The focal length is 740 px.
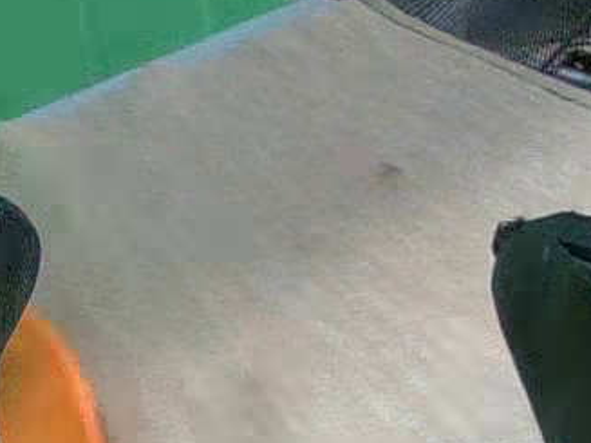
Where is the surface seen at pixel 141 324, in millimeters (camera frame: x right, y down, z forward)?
(-56, 37, 263)

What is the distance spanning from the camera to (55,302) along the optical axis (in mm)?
274

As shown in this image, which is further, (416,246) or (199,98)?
(199,98)

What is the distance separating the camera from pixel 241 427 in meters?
0.228

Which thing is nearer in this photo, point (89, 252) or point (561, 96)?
point (89, 252)

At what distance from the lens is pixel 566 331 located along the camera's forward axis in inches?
3.43

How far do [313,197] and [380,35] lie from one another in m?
0.152

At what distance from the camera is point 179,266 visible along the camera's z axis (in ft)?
0.942

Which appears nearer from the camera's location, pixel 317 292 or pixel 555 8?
pixel 317 292

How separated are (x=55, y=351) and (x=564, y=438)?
18.3 centimetres

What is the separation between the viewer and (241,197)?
12.62 inches

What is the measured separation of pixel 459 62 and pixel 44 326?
262 mm

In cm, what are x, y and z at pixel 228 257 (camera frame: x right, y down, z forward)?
(-2.7, 1.4, 29.0)

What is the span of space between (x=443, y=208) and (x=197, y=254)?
0.101 meters

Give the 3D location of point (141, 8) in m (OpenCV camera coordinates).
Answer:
(-0.086, -0.120, 0.400)

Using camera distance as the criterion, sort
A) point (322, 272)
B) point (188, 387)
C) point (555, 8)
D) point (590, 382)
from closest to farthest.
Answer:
point (590, 382) < point (188, 387) < point (322, 272) < point (555, 8)

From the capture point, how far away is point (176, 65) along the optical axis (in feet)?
1.359

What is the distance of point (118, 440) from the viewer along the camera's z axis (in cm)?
22.6

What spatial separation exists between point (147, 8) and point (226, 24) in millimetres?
58

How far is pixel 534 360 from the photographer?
0.096 meters

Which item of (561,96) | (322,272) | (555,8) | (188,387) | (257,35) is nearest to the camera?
(188,387)

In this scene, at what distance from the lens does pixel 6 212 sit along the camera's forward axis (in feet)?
0.297

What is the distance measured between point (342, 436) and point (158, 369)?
0.065 m
